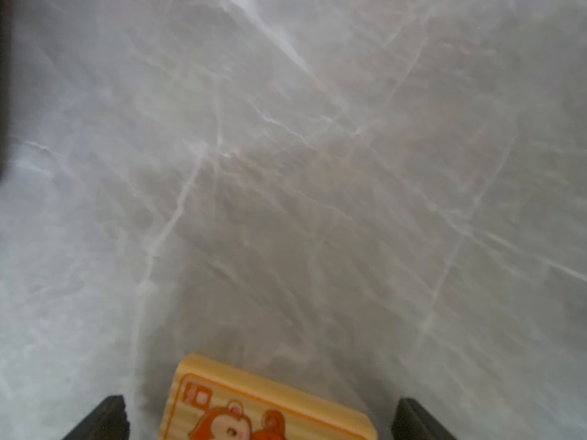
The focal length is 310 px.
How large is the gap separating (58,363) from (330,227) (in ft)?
0.346

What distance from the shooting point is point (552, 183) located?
117 millimetres

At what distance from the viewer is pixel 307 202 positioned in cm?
11.3

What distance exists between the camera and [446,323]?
107 millimetres

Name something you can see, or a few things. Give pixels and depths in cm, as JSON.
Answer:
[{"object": "monkey-printed block", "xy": [266, 437], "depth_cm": 8.6}]

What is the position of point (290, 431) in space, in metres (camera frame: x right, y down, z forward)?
(-0.001, 0.056, 0.087)

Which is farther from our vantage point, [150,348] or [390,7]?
[390,7]

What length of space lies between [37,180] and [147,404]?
87 mm

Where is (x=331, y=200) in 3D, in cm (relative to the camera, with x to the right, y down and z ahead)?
(1.3, -0.6, 11.3)

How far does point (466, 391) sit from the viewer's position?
10.4 cm

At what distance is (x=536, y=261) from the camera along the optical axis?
0.112 m

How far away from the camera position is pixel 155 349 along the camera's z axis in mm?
102

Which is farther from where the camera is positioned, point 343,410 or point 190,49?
point 190,49

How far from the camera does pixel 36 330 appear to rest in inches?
3.99

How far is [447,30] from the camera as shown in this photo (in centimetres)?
12.5

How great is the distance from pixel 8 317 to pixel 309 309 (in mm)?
108

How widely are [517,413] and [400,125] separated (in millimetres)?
95
